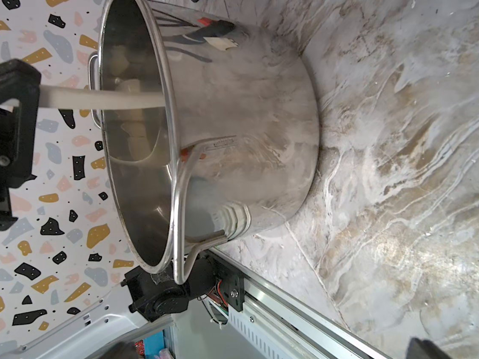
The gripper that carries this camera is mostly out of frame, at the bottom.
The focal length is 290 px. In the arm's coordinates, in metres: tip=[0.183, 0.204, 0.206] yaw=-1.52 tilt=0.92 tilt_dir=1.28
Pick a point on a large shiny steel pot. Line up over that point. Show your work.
Large shiny steel pot: at (211, 160)
Where the gripper would land: (478, 233)
Offset right in the image ≈ -0.137 m
Offset up in the image ≈ 0.048 m
Image right, in the arm's axes = (cos(yaw), sin(yaw)) = (cos(-1.52), sin(-1.52)) = (0.051, -0.999)
Image up, in the arm's axes = (-sin(yaw), cos(yaw)) = (0.999, 0.051)
Move = offset right × image right + offset up × image up = -0.137 × (0.051, -0.999) + 0.048 × (0.999, 0.051) = (0.041, 0.139) m
Target = tip + move = (0.183, 0.204) + (0.041, 0.139) = (0.224, 0.343) m
Length of the move = √(0.041² + 0.139²) = 0.145 m
Lined up to begin with (within 0.02 m)? 0.145 ≥ 0.02, so no
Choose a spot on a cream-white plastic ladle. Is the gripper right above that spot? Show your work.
Cream-white plastic ladle: at (58, 97)
Where the gripper would land: (478, 233)
Offset right in the image ≈ -0.196 m
Offset up in the image ≈ 0.090 m
Image right, in the arm's axes = (cos(yaw), sin(yaw)) = (cos(-1.52), sin(-1.52)) = (0.051, -0.999)
Image up, in the arm's axes = (-sin(yaw), cos(yaw)) = (0.999, 0.051)
Move = offset right × image right + offset up × image up = -0.196 × (0.051, -0.999) + 0.090 × (0.999, 0.051) = (0.080, 0.200) m
Target = tip + move = (0.183, 0.204) + (0.080, 0.200) = (0.263, 0.404) m
Length of the move = √(0.080² + 0.200²) = 0.215 m
Lined up (within 0.02 m)? 0.215 ≥ 0.02, so no
